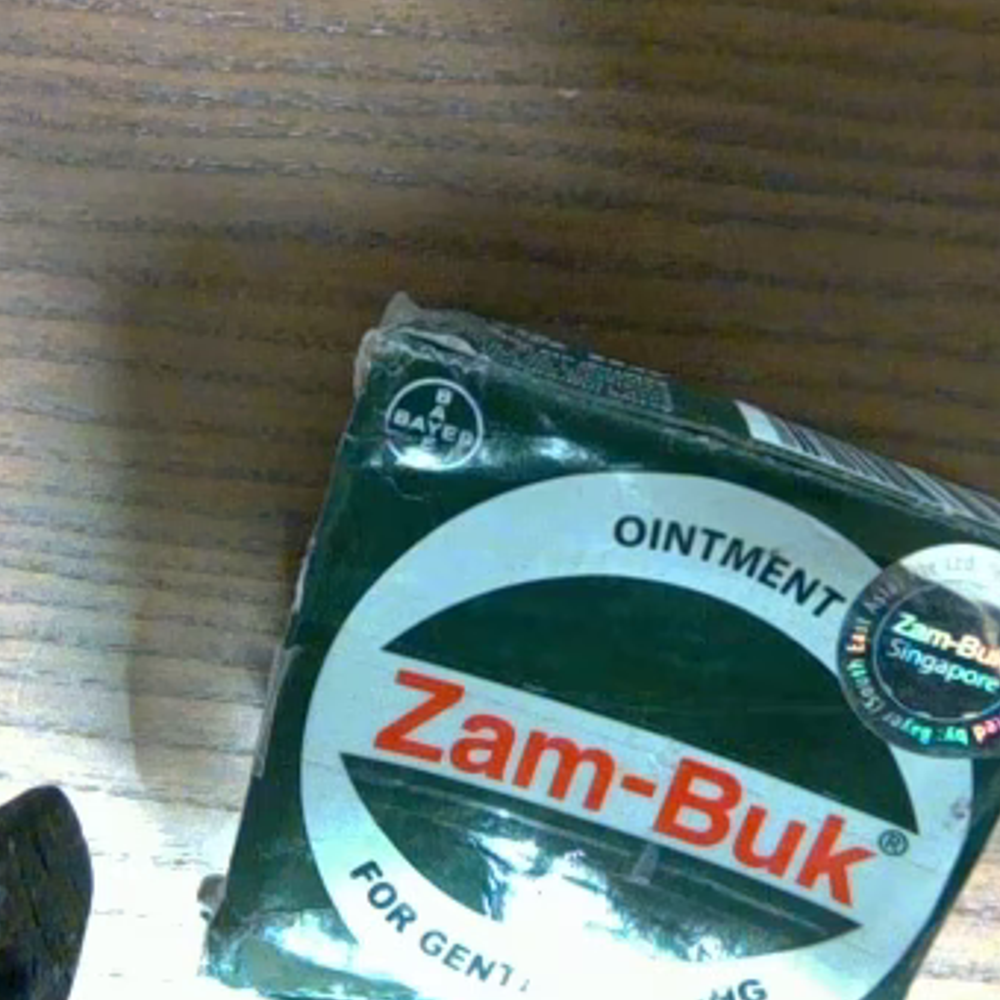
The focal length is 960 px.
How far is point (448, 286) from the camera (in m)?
0.096
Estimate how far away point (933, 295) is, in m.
0.094
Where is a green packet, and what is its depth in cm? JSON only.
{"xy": [686, 648], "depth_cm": 8.2}
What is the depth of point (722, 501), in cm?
8.0
